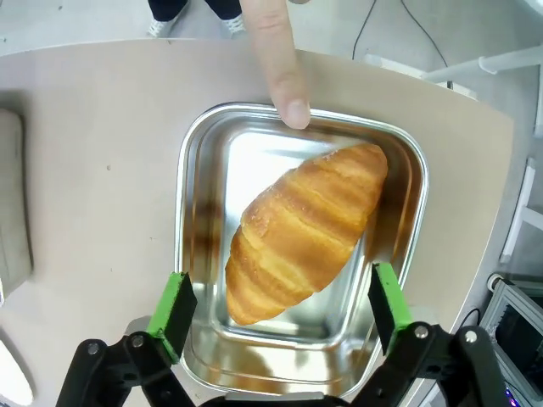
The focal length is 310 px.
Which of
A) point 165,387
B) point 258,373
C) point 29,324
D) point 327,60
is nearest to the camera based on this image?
point 165,387

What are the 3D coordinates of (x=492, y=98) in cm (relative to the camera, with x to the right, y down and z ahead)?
(84.6, -42.5, 90.7)

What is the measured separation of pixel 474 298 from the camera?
1.197 m

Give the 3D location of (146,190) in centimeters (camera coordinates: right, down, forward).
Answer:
(-8.9, -1.4, 20.5)

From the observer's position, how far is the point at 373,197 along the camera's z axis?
0.491ft

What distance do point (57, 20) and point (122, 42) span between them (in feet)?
4.214

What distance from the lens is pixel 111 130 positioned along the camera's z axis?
0.640 feet

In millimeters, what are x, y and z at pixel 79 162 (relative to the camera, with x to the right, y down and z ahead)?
(-148, -36, 202)

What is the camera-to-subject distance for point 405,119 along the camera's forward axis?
0.186 metres

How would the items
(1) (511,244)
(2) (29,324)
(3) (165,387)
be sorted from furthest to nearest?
1. (1) (511,244)
2. (2) (29,324)
3. (3) (165,387)

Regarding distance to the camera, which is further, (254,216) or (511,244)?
(511,244)

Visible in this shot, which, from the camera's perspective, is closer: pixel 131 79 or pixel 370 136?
pixel 370 136

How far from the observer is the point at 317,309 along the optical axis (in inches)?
8.76

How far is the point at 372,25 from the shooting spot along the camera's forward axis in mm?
895

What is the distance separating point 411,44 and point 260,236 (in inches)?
42.39

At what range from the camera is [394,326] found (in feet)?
0.310

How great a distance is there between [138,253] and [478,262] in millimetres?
274

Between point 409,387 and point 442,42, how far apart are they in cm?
119.2

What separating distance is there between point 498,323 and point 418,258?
1.356m

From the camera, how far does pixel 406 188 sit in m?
0.157

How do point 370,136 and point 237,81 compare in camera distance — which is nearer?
point 370,136

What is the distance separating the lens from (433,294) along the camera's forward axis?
0.720 feet

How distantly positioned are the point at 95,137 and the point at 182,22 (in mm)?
926
